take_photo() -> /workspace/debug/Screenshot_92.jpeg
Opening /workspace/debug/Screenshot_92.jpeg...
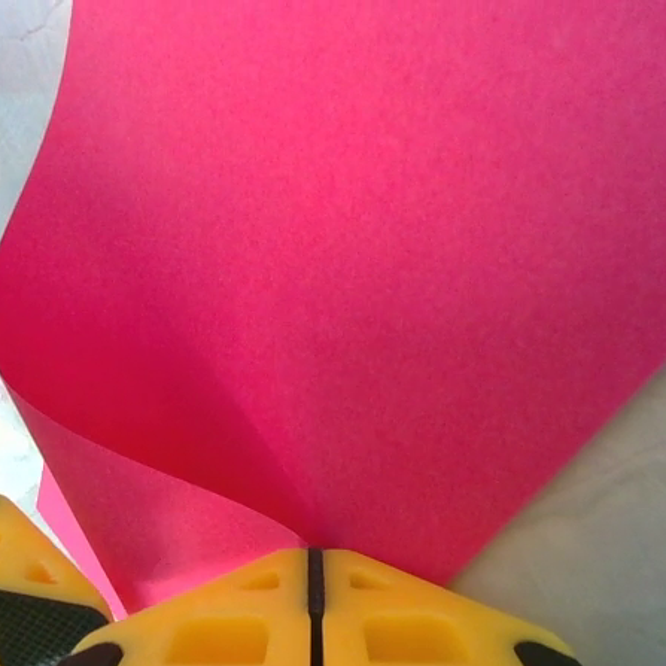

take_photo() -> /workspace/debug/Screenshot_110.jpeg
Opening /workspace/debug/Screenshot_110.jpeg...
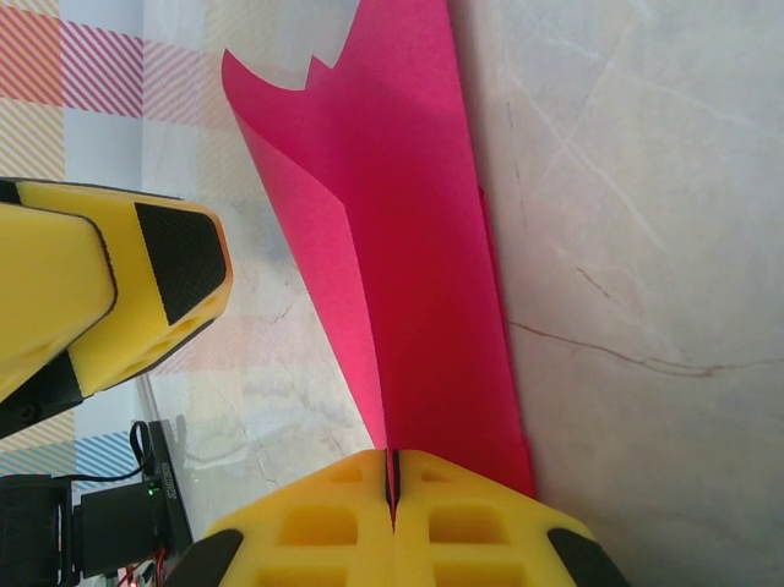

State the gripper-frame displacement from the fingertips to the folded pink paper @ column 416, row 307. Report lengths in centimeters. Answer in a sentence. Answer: That's 0.5 centimeters to the right, 2.8 centimeters up and 1.8 centimeters forward.
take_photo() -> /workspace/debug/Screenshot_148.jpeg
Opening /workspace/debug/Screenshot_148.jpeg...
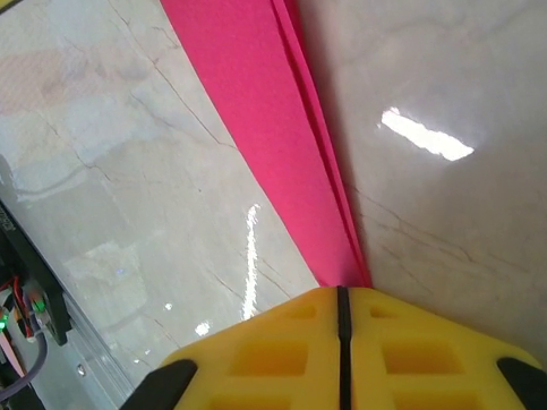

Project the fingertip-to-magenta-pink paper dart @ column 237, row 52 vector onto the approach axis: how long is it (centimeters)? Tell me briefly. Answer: 1.9 centimeters.
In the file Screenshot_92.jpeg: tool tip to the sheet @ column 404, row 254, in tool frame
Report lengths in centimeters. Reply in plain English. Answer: Should be 0.9 centimeters to the right, 5.4 centimeters up and 0.4 centimeters back.
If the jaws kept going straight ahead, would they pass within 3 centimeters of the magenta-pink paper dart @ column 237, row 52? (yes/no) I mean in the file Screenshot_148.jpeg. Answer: No
